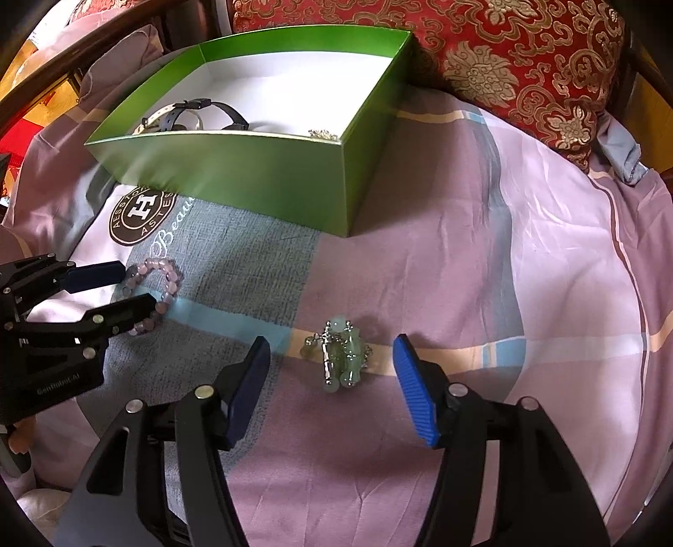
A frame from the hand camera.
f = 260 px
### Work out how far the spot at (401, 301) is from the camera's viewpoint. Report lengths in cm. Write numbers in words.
thirteen centimetres

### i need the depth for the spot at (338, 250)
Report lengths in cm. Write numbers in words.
fifteen centimetres

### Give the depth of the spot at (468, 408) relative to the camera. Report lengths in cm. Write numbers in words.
six centimetres

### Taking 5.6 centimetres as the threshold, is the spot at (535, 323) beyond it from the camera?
yep

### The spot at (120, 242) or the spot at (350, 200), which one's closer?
the spot at (350, 200)

